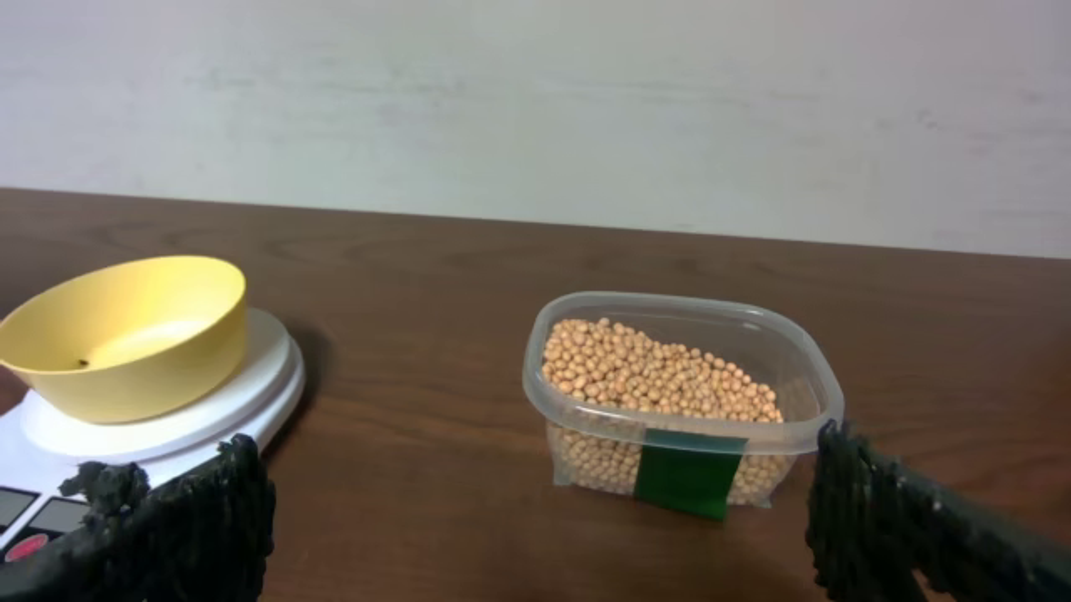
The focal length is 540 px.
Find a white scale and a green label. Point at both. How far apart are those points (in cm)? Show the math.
White scale: at (51, 442), depth ≈ 27.9 cm
Green label: at (681, 477), depth ≈ 26.6 cm
Difference across the image ≈ 32.3 cm
Depth difference = 27.9 - 26.6 = 1.3 cm
Distance = sqrt(difference across the image^2 + depth difference^2) = sqrt(32.3^2 + 1.3^2) = 32.3 cm
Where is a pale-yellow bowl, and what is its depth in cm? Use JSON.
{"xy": [124, 341], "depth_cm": 32.3}
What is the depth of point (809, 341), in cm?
30.4
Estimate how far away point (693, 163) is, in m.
0.56
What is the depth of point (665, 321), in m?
0.33
